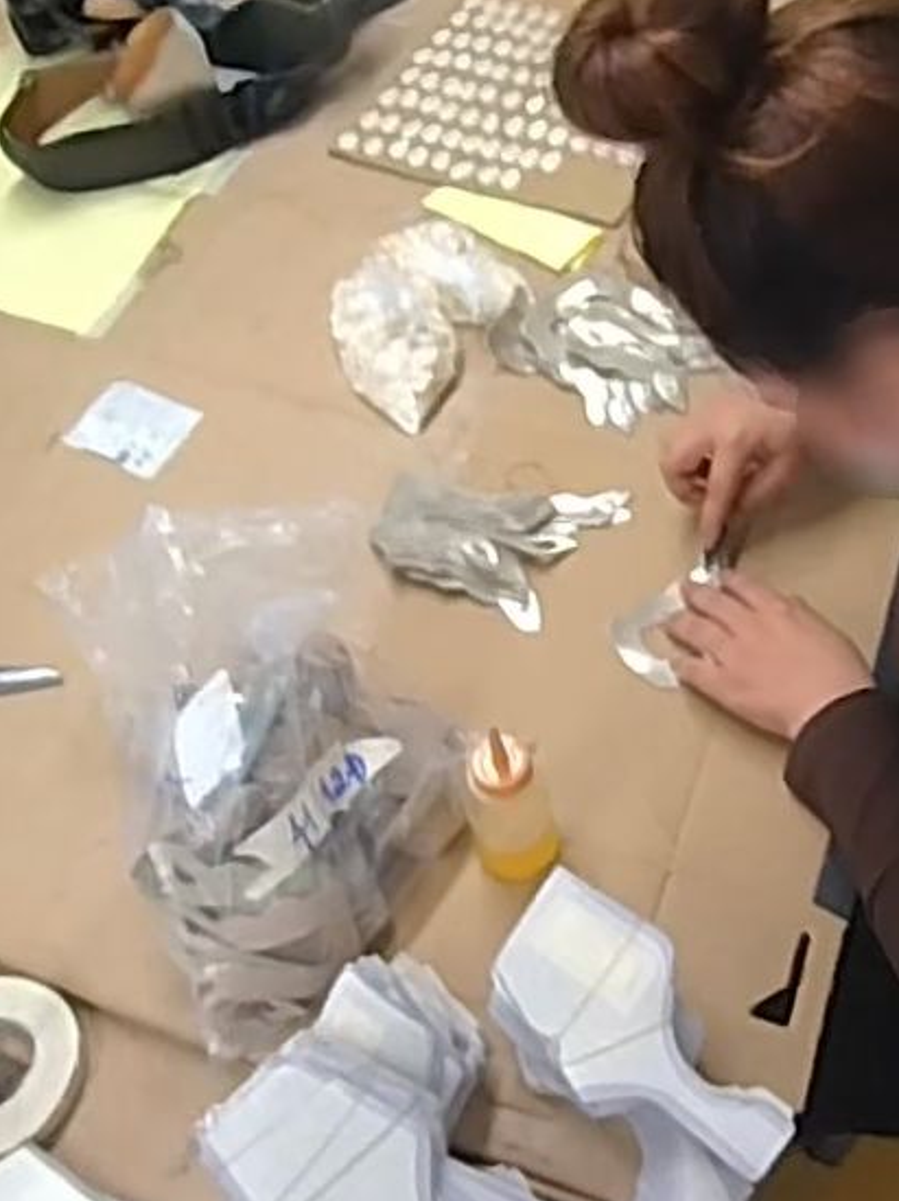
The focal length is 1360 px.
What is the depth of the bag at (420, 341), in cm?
107.2
